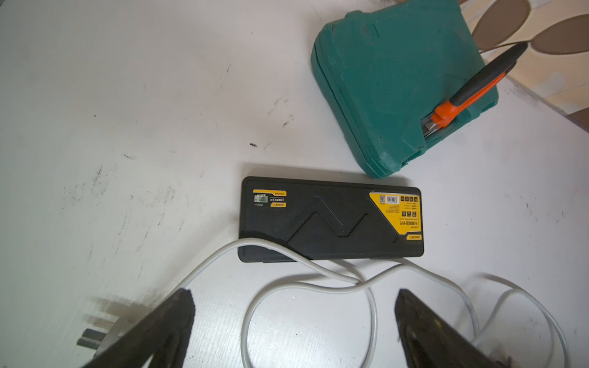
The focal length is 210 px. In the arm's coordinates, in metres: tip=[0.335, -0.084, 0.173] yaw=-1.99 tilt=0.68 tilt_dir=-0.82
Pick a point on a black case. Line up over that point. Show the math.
Black case: pixel (326, 220)
Spot straight below the gripper: (257, 252)
Error right in the image ≈ 0.080 m
Error up in the image ≈ 0.031 m
Image right, in the arm's axes = (cos(yaw), sin(yaw)) = (cos(-1.99), sin(-1.99)) = (-0.407, -0.913)
Image up, in the arm's axes = (-sin(yaw), cos(yaw)) = (0.913, -0.407)
Move = error right * image right + error up * image up = 0.080 * (-0.407, -0.913) + 0.031 * (0.913, -0.407) = (-0.004, -0.086) m
New position = tip + move = (0.335, -0.084) + (-0.004, -0.086) = (0.331, -0.170) m
Length of the move = sqrt((-0.004)^2 + (-0.086)^2) = 0.086 m
Lined up already (within 0.02 m)? 0.086 >= 0.02, so no
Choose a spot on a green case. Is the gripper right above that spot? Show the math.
Green case: pixel (393, 59)
Spot straight below the gripper: (257, 252)
Error right in the image ≈ 0.160 m
Error up in the image ≈ 0.219 m
Image right, in the arm's axes = (cos(yaw), sin(yaw)) = (cos(-1.99), sin(-1.99)) = (-0.407, -0.913)
Image up, in the arm's axes = (-sin(yaw), cos(yaw)) = (0.913, -0.407)
Move = error right * image right + error up * image up = 0.160 * (-0.407, -0.913) + 0.219 * (0.913, -0.407) = (0.135, -0.235) m
New position = tip + move = (0.335, -0.084) + (0.135, -0.235) = (0.470, -0.319) m
Length of the move = sqrt(0.135^2 + (-0.235)^2) = 0.271 m
Lined up (within 0.02 m)? 0.271 >= 0.02, so no
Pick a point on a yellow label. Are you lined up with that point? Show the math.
Yellow label: pixel (399, 207)
Spot straight below the gripper: (257, 252)
Error right in the image ≈ 0.186 m
Error up in the image ≈ 0.047 m
Image right, in the arm's axes = (cos(yaw), sin(yaw)) = (cos(-1.99), sin(-1.99)) = (-0.407, -0.913)
Image up, in the arm's axes = (-sin(yaw), cos(yaw)) = (0.913, -0.407)
Move = error right * image right + error up * image up = 0.186 * (-0.407, -0.913) + 0.047 * (0.913, -0.407) = (-0.033, -0.189) m
New position = tip + move = (0.335, -0.084) + (-0.033, -0.189) = (0.302, -0.273) m
Length of the move = sqrt((-0.033)^2 + (-0.189)^2) = 0.192 m
Lined up (within 0.02 m)? 0.192 >= 0.02, so no
